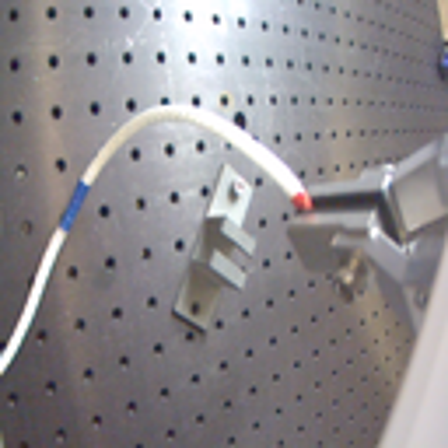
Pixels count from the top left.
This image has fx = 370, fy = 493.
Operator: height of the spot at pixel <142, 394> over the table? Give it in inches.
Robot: 0.0 inches
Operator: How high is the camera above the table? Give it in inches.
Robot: 8.8 inches
